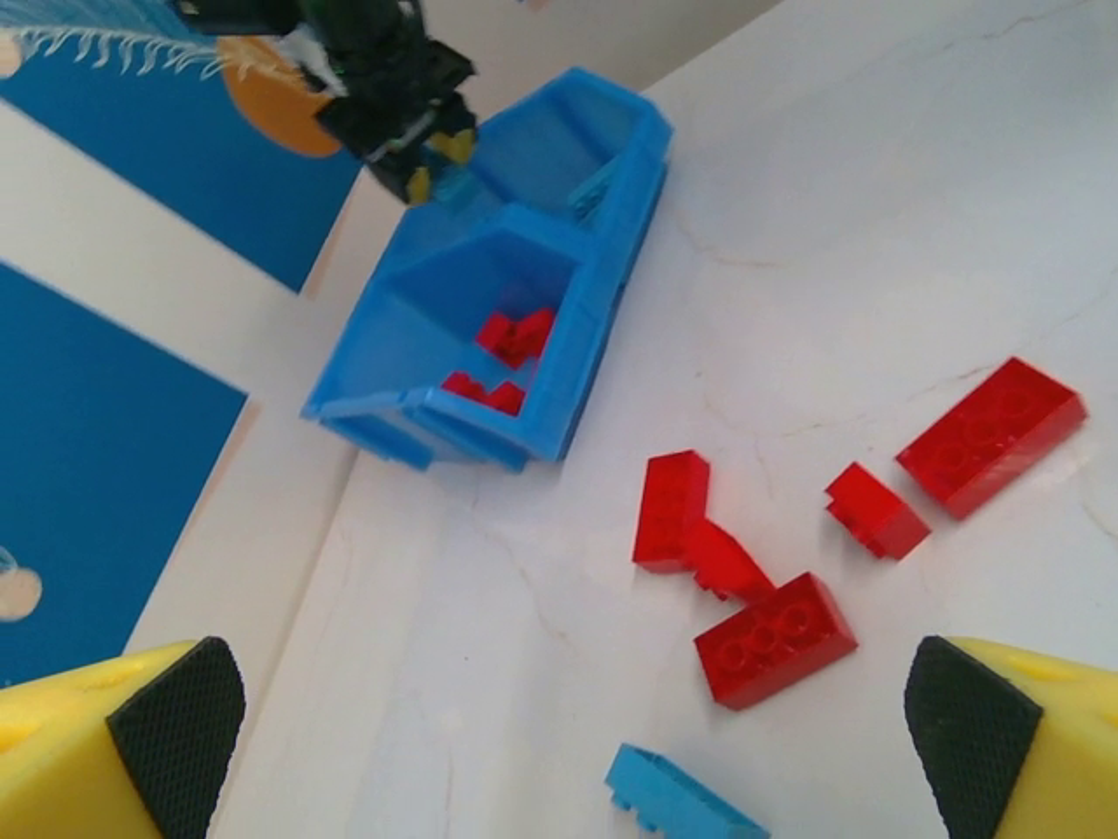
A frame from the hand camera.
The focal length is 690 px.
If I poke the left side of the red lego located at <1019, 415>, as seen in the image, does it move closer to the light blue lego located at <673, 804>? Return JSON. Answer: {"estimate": "no"}
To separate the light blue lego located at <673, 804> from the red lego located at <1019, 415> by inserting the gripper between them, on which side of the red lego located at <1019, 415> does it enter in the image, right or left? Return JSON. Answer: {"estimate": "left"}
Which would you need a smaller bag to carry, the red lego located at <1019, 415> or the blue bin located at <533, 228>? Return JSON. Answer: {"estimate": "the red lego"}
